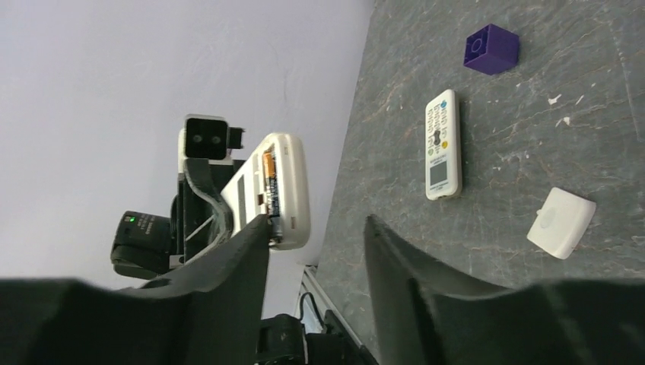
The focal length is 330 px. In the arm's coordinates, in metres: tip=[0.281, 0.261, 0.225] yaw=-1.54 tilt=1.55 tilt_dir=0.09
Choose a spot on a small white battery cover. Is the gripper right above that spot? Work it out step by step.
Small white battery cover: pixel (567, 211)
Where the gripper would land: (317, 220)
Gap right in the image ≈ -0.009 m (as if seen from straight overhead; perspective puts the point's pixel right of the landing spot)
Gap up in the image ≈ 0.054 m
Image right, in the arm's axes = (cos(yaw), sin(yaw)) = (cos(-1.54), sin(-1.54)) = (0.031, -1.000)
Image up, in the arm's axes = (-sin(yaw), cos(yaw)) = (1.000, 0.031)
Move = gap right × image right + gap up × image up = -0.009 × (0.031, -1.000) + 0.054 × (1.000, 0.031) = (0.054, 0.011) m
Goal = tip + move = (0.281, 0.261) + (0.054, 0.011) = (0.335, 0.272) m
Distance to move = √(0.054² + 0.011²) = 0.055 m
Lined up (within 0.02 m)? 0.055 ≥ 0.02, so no
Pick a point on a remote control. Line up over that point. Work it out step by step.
Remote control: pixel (442, 144)
Where the gripper would land: (317, 220)
Gap right in the image ≈ -0.089 m (as if seen from straight overhead; perspective puts the point's pixel right of the landing spot)
Gap up in the image ≈ 0.185 m
Image right, in the arm's axes = (cos(yaw), sin(yaw)) = (cos(-1.54), sin(-1.54)) = (0.031, -1.000)
Image up, in the arm's axes = (-sin(yaw), cos(yaw)) = (1.000, 0.031)
Move = gap right × image right + gap up × image up = -0.089 × (0.031, -1.000) + 0.185 × (1.000, 0.031) = (0.182, 0.095) m
Goal = tip + move = (0.281, 0.261) + (0.182, 0.095) = (0.463, 0.356) m
Distance to move = √(0.182² + 0.095²) = 0.205 m
Lined up already (within 0.02 m)? 0.205 ≥ 0.02, so no
